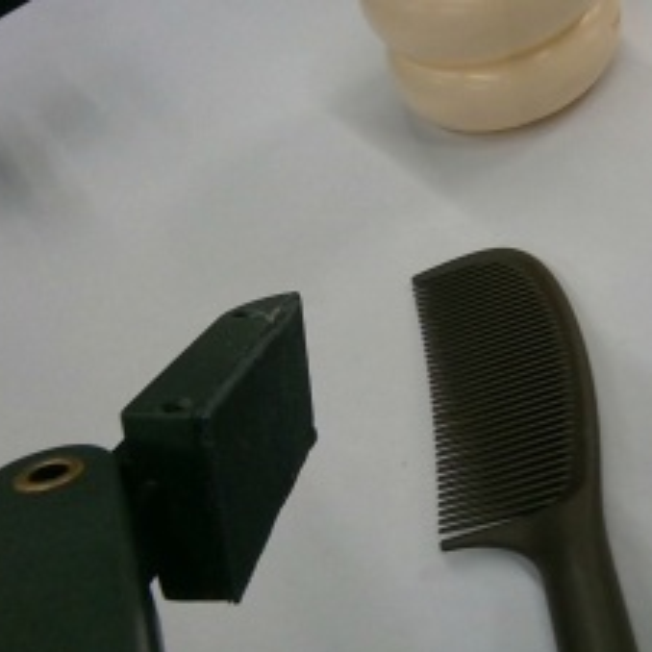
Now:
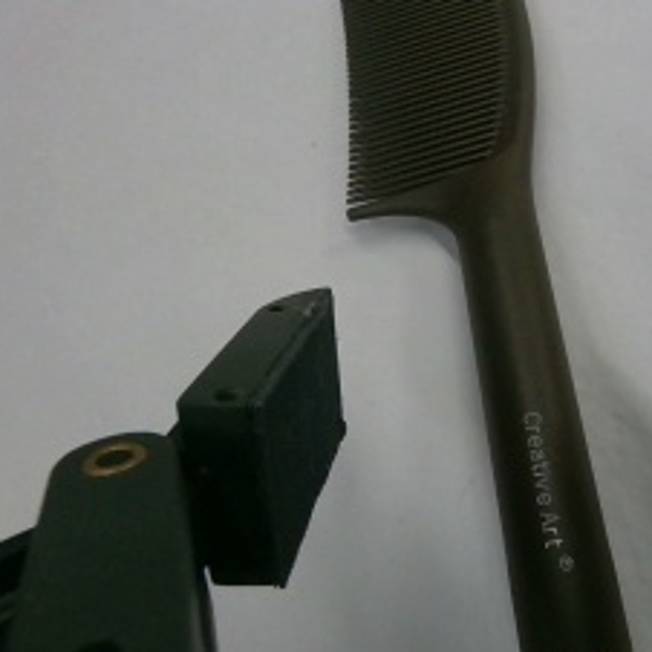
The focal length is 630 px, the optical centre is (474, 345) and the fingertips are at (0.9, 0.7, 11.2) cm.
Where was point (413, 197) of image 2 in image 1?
[497, 533]
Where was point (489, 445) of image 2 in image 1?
out of view
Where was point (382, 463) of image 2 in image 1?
out of view
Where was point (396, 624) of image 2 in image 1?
out of view
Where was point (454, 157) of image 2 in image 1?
[530, 499]
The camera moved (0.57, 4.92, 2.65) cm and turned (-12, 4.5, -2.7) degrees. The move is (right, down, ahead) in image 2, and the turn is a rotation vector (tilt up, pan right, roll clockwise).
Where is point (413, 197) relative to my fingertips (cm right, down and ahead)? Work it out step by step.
Match in image 1: (497, 533)
Lens distortion: small
Without the rotation = (497, 533) rotated by (12, -4.5, 2.7) degrees = (442, 396)
Disparity in y = 396 - 197 = 199 px
Pixels from centre = 396 - 345 = 51 px
Depth = (focal length * move down - pixels from centre * move ahead) / disparity = (630 * 4.92 - 51 * 2.65) / 199 = (3099.6 - 135.15) / 199 = 2964.45 / 199 = 14.9 cm
Right of the camera = (x - centre x) * depth / focal length = (413 - 474) * 14.9 / 630 = -1.4 cm
Down from the camera = (y - centre y) * depth / focal length = (197 - 345) * 14.9 / 630 = -3.5 cm
Offset = (right, down, depth) - fingertips = (-1.4, -3.5, 14.9) - (0.9, 0.7, 11.2) = (-2.3, -4.2, 3.7) cm
Would closing now pinch that exact spot? no
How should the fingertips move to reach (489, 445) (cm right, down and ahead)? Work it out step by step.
Match in image 1: out of view, so can't triangulate
Estimated depth ≈ 12.2 cm
Right of the camera = (x - centre x) * depth / focal length = (489 - 474) * 12.2 / 630 = 0.3 cm
Down from the camera = (y - centre y) * depth / focal length = (445 - 345) * 12.2 / 630 = 1.9 cm
Offset = (right, down, depth) - fingertips = (0.3, 1.9, 12.2) - (0.9, 0.7, 11.2) = (-0.6, 1.2, 1.0) cm
Would closing now pinch that exact spot? maybe
